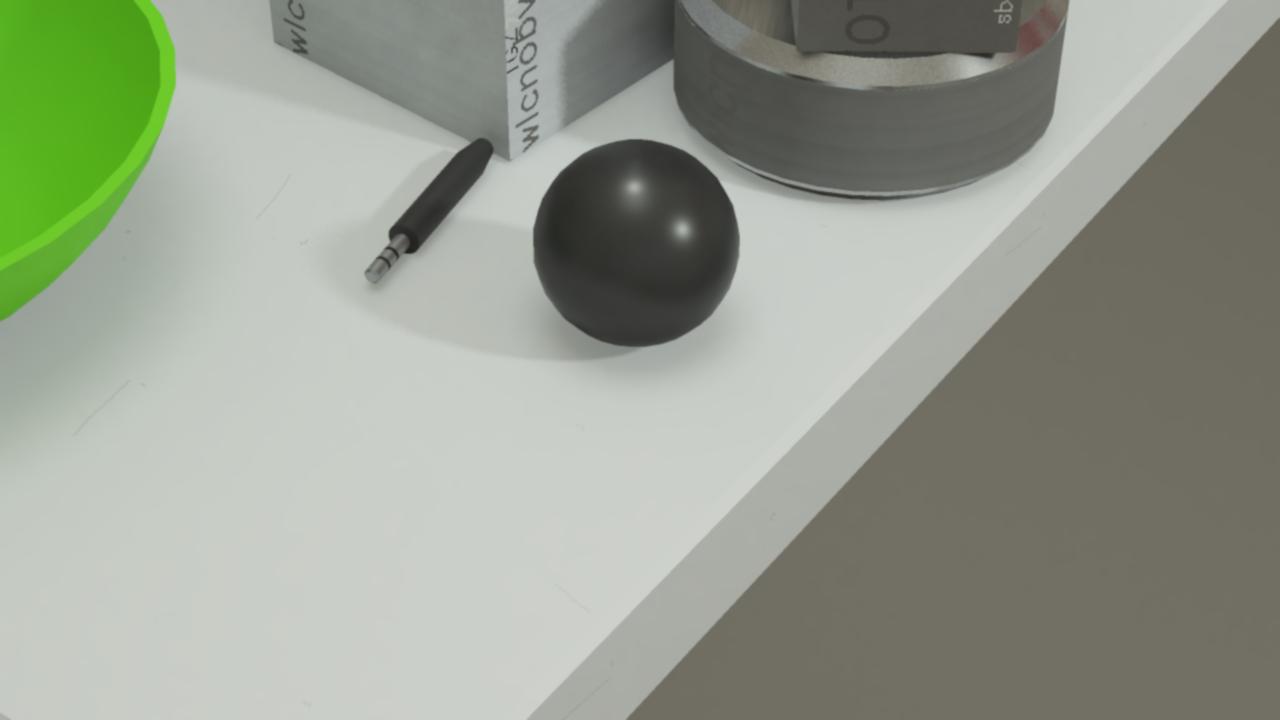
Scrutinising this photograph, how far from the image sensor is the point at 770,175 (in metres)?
0.486

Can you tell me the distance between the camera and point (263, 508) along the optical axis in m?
0.412

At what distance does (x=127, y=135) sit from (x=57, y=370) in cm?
5.0

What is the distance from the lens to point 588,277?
1.394 feet

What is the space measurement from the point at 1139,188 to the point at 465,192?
162.9cm

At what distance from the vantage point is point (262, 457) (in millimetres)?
423

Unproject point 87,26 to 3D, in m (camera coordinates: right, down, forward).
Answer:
(-0.116, -0.070, 0.483)

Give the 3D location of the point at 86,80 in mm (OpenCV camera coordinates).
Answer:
(-116, -58, 480)

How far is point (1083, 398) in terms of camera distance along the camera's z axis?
1813 millimetres

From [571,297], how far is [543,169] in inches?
2.85

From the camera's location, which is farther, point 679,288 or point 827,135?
point 827,135

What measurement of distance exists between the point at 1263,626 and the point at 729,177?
1225 mm

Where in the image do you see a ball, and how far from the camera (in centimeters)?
(636,243), 42.1 centimeters

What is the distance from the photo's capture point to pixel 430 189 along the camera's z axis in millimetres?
477

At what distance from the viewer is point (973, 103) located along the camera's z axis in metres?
0.472

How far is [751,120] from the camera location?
0.481m

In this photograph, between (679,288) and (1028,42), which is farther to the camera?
(1028,42)

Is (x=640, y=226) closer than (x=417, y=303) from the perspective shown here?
Yes
